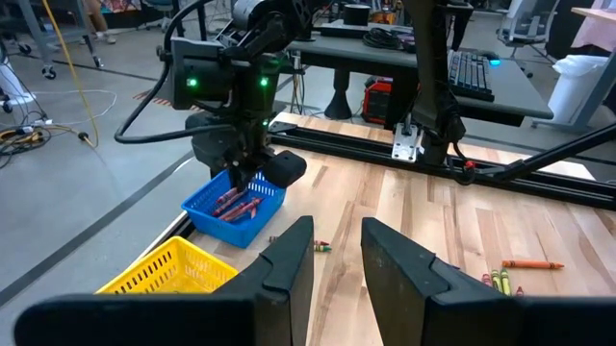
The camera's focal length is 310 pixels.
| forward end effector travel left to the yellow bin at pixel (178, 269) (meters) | 0.248 |
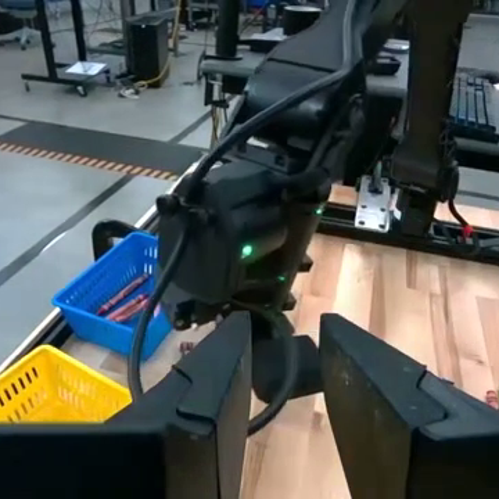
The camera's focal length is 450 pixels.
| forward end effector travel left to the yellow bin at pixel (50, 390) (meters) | 0.245 |
